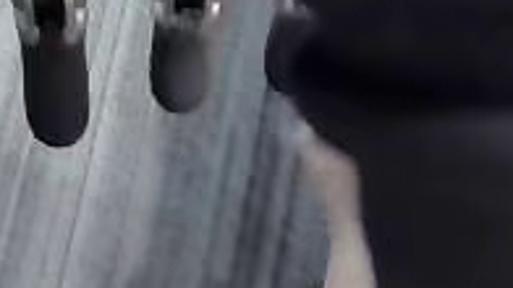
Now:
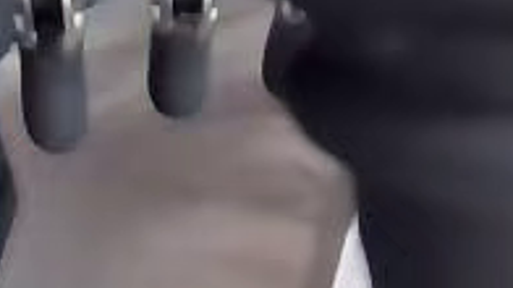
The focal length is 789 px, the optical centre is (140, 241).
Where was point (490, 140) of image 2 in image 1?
on the gripper
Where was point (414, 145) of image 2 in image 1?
on the gripper
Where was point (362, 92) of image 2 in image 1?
on the gripper
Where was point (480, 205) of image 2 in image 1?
on the gripper
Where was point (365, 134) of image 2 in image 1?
on the gripper
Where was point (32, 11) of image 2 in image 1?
on the gripper
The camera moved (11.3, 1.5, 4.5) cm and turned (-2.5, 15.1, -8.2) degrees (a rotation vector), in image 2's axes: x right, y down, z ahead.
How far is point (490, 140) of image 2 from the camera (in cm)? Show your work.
Match in image 1: it moves with the camera, so can't triangulate
Depth by eye ≈ 5.5 cm
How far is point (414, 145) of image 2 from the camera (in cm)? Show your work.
Match in image 1: it moves with the camera, so can't triangulate
Depth by eye ≈ 5.8 cm
